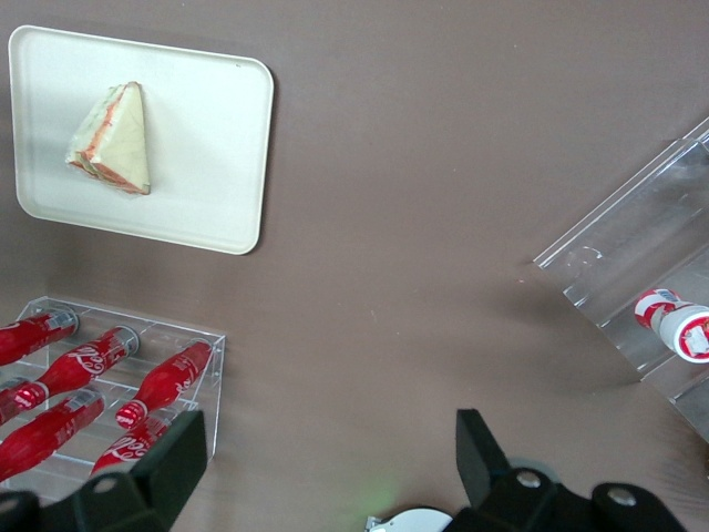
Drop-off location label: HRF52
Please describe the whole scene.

A brownish-grey tabletop is seen from above, with a wedge-shaped sandwich on a white tray and clear plastic containers on either side. One container holds several red bottles, and the other holds a white container with a red label. Black gripper parts show along the bottom edge.

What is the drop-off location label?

HRF52

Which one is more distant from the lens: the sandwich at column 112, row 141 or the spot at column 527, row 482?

I'd go with the sandwich at column 112, row 141.

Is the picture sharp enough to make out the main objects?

Yes, the main objects are clear and easy to make out.

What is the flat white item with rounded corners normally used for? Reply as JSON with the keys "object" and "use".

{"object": "tray", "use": "carrying or serving food"}

